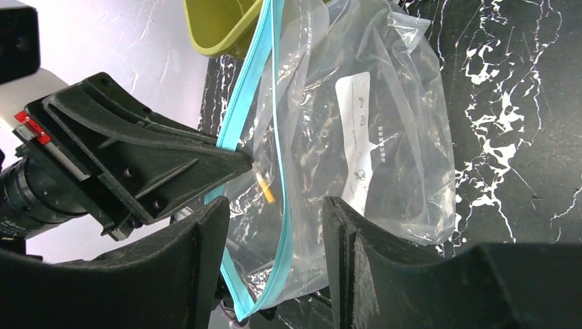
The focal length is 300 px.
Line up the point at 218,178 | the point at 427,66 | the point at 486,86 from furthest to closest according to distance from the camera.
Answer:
the point at 427,66 → the point at 486,86 → the point at 218,178

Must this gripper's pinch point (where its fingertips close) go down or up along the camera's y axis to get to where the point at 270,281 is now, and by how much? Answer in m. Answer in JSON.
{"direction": "down", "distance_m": 0.053}

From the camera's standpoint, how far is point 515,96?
0.286 meters

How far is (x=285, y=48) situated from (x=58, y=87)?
15.3 cm

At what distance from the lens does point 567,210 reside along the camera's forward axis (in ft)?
0.837

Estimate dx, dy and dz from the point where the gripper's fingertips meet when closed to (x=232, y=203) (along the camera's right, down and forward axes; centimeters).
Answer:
(-3.5, 0.9, 7.0)

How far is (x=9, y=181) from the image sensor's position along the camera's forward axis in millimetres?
203

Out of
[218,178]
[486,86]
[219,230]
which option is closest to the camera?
[219,230]

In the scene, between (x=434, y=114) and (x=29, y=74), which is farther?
(x=434, y=114)

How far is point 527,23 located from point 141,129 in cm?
35.5

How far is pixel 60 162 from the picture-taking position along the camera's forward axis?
17.7cm

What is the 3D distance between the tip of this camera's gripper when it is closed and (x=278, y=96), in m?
0.069

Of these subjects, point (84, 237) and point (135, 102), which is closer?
point (135, 102)

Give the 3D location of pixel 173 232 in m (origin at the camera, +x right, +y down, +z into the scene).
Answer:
(-0.039, 0.022, 0.099)

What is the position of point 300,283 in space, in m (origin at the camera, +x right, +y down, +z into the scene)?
(0.006, 0.078, 0.199)

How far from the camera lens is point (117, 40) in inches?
23.16

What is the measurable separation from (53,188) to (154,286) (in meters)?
0.179

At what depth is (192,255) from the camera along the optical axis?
96mm

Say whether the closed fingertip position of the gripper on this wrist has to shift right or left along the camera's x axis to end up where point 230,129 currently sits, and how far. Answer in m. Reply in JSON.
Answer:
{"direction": "left", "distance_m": 0.032}

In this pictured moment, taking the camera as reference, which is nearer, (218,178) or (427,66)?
(218,178)

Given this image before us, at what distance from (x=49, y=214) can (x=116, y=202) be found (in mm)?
54

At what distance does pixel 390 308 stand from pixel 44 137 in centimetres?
20.0

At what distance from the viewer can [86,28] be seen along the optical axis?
550mm

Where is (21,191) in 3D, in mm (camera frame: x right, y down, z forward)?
(-185, 16, 201)

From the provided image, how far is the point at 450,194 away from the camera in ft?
1.046

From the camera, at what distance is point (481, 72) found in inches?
12.10

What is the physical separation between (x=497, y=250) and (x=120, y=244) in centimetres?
78.5
